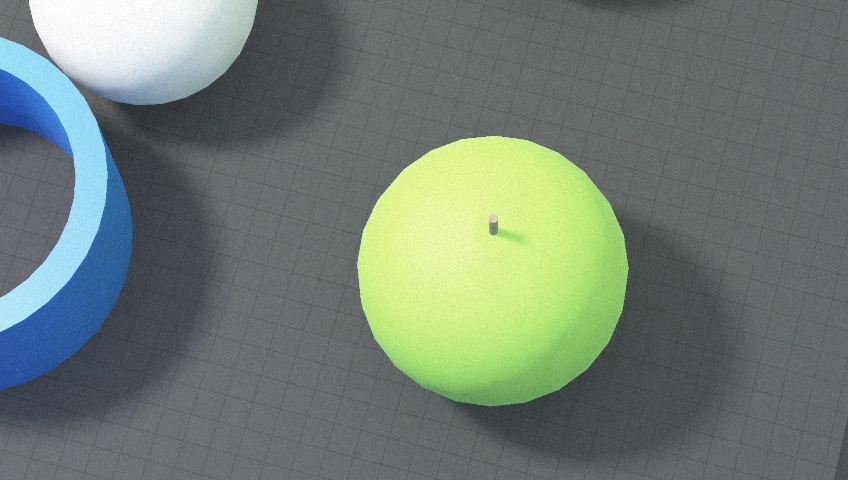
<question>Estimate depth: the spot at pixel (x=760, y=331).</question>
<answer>Somewhere near 0.664m.</answer>
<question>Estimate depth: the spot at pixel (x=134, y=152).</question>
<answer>Somewhere near 0.687m.</answer>
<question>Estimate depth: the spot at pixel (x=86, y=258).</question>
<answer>Somewhere near 0.627m.</answer>
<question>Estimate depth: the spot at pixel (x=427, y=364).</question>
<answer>Somewhere near 0.614m.</answer>
